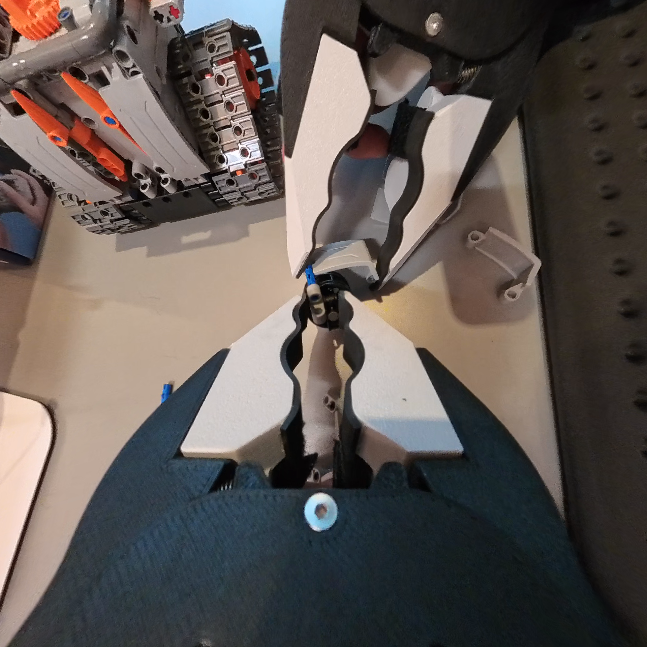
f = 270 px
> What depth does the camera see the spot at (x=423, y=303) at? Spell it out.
One hundred seventy-six millimetres.
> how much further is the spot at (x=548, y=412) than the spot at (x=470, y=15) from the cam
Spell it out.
Fifty-eight millimetres.
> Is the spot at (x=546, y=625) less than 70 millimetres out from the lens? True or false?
True.
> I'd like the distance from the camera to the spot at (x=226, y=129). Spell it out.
One hundred sixty-five millimetres.
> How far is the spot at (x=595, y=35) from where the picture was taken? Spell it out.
One hundred sixty-seven millimetres.
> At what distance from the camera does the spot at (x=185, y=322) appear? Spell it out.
Two hundred six millimetres.
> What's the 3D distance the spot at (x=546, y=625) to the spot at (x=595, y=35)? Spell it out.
Two hundred eighty-eight millimetres.
